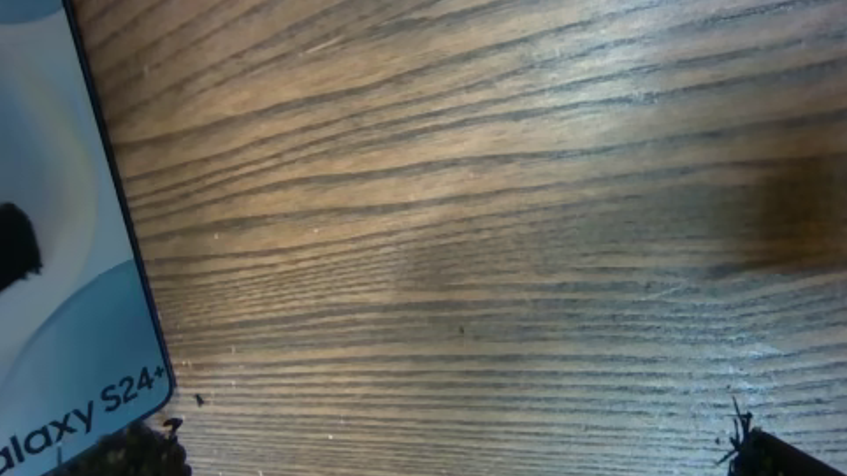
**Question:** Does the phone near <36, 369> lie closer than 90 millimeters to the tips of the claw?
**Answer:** No.

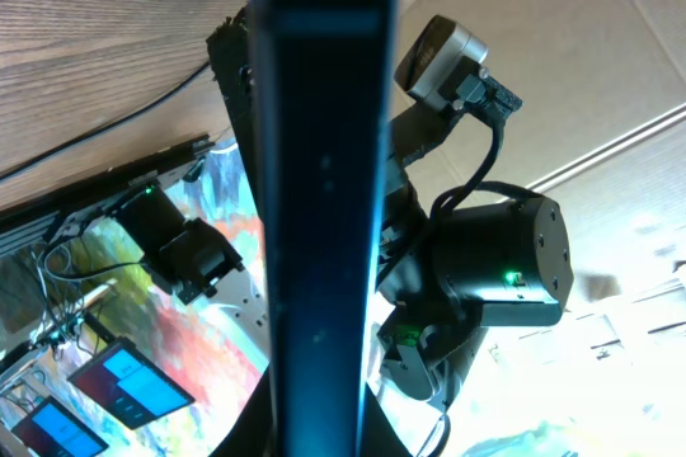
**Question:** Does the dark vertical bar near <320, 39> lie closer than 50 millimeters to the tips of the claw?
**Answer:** No.

